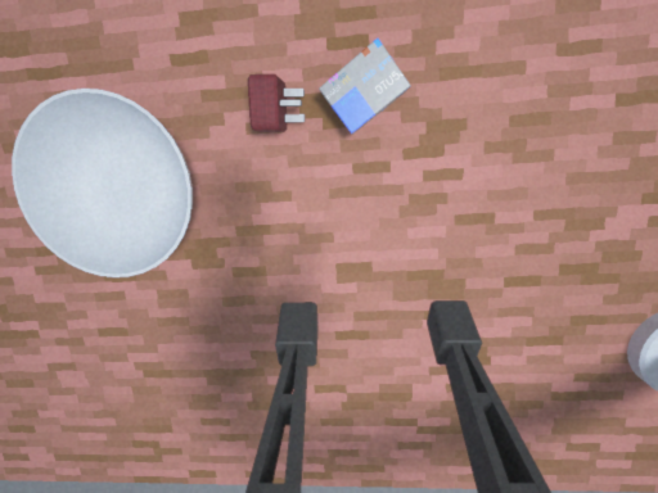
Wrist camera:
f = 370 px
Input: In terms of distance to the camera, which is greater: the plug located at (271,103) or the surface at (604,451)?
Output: The surface at (604,451).
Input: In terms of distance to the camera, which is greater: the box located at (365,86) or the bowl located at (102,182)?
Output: The bowl.
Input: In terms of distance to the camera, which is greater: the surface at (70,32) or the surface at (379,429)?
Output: The surface at (379,429).
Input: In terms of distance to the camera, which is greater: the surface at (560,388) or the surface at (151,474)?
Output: The surface at (151,474).
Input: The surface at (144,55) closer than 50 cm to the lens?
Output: Yes.
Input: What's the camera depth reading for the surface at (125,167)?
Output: 36.8 cm.
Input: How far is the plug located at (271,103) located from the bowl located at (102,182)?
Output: 20.5 cm.
